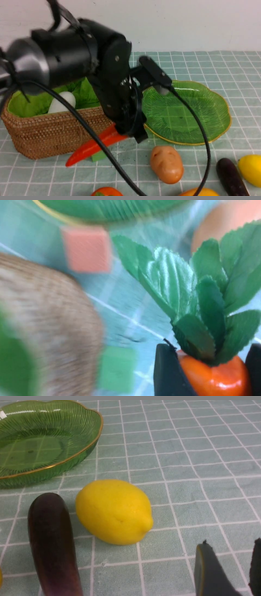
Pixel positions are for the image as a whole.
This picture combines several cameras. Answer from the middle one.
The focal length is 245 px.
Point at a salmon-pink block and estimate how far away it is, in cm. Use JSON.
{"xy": [87, 249], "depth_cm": 20.5}
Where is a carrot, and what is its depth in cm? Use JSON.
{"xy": [212, 377], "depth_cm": 9.0}
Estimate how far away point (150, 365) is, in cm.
26.3
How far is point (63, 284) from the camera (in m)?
0.203
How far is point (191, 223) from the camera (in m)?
0.230
